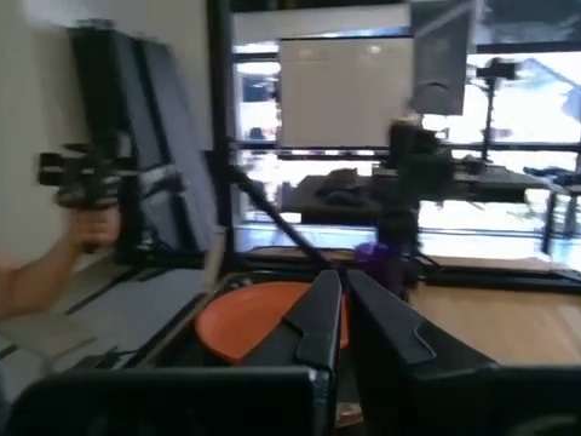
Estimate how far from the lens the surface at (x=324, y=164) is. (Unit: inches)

The surface at (x=324, y=164) sits about 138 inches away.

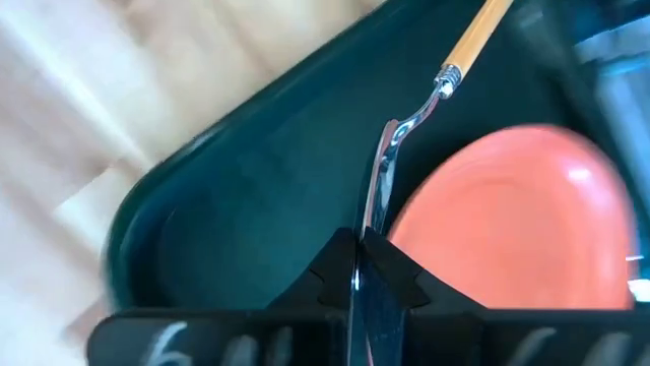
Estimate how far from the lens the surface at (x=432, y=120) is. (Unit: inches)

The surface at (x=432, y=120) sits about 9 inches away.

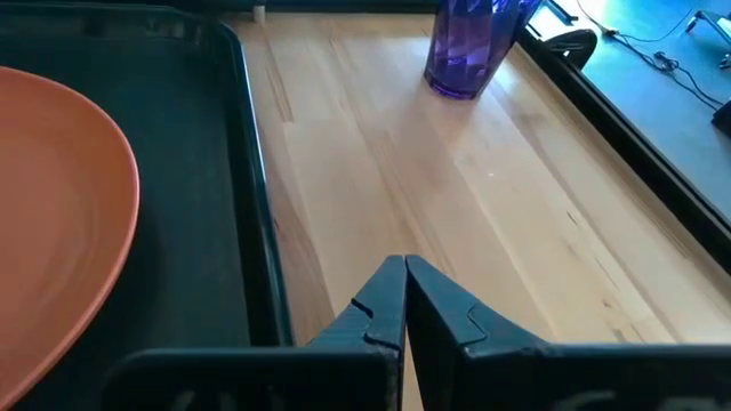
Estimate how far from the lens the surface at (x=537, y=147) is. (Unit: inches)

The surface at (x=537, y=147) sits about 14 inches away.

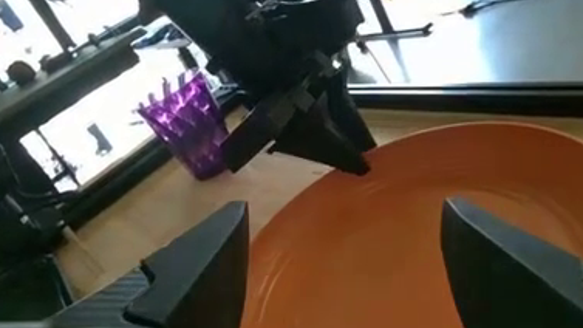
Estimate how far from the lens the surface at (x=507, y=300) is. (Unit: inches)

The surface at (x=507, y=300) sits about 3 inches away.

